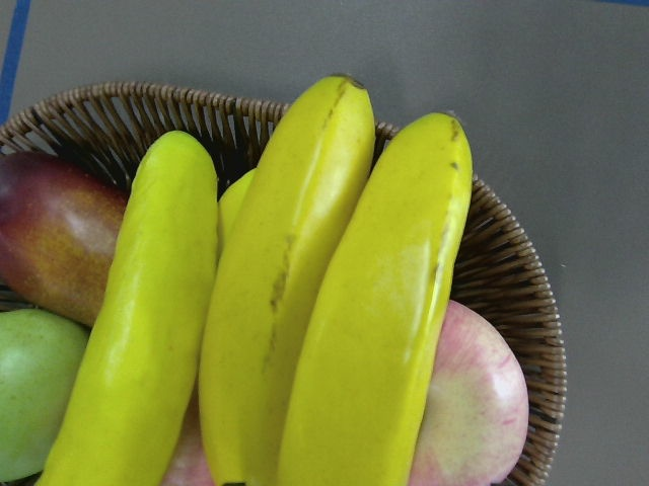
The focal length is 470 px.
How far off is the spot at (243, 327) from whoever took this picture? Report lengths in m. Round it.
0.15
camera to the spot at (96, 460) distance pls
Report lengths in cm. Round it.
14
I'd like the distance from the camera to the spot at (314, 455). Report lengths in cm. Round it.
13
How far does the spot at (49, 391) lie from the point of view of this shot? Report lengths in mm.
199
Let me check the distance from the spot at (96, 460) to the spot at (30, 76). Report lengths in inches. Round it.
9
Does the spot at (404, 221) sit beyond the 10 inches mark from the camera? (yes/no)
no
